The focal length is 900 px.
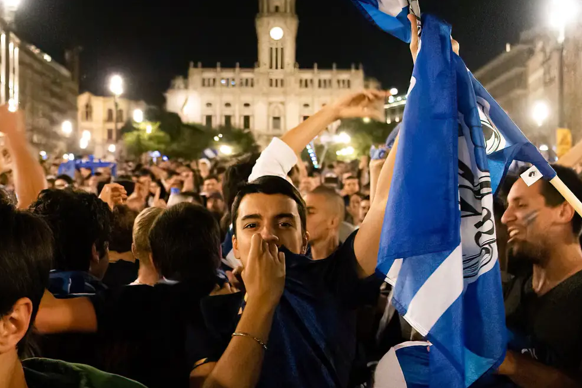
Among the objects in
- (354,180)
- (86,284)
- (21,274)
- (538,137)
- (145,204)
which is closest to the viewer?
(21,274)

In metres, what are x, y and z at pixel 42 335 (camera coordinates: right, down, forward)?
(-0.84, 0.48, 3.07)

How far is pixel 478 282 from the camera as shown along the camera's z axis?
3087 millimetres

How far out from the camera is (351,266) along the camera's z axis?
10.2 feet

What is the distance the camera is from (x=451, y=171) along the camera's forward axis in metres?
3.12

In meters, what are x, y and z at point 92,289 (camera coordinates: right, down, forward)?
(-0.76, 0.37, 3.48)

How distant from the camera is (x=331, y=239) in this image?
5.56m

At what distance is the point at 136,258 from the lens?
533 cm

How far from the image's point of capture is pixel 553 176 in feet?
10.7

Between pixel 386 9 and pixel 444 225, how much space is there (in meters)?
0.91

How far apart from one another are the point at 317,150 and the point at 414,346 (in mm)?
63777

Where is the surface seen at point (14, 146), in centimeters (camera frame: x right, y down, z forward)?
(-144, -24, 482)

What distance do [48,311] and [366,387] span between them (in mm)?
1237

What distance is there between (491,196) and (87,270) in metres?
1.67

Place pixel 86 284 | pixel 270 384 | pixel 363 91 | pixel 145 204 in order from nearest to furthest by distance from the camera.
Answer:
pixel 270 384, pixel 86 284, pixel 363 91, pixel 145 204

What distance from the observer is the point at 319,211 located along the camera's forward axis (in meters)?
5.45

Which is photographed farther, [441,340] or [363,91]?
[363,91]

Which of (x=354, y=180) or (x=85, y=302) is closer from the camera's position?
(x=85, y=302)

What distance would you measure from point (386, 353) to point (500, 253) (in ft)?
5.99

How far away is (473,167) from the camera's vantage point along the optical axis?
10.6ft

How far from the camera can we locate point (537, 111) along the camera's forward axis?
26483 mm

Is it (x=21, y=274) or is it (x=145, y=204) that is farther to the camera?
(x=145, y=204)

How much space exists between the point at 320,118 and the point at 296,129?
179 mm
